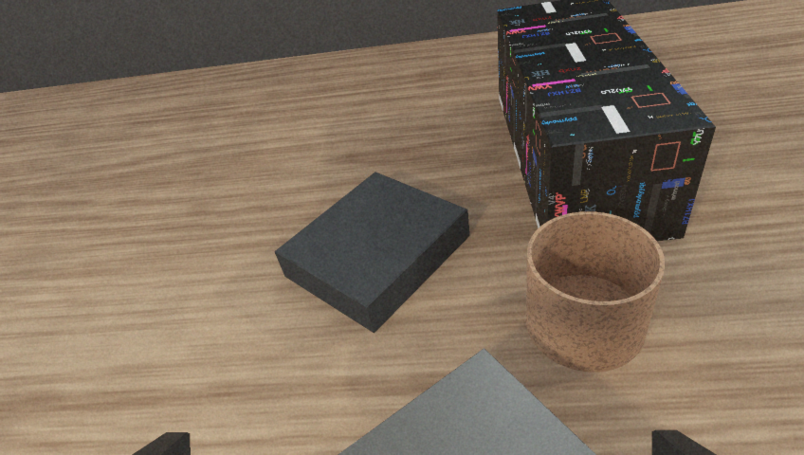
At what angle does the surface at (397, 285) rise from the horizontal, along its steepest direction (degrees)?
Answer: 89
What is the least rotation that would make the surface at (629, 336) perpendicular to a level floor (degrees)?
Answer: 0
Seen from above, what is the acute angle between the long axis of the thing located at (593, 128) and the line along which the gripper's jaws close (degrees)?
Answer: 89
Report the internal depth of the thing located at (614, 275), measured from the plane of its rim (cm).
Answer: 5
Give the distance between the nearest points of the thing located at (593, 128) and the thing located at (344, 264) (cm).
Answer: 4
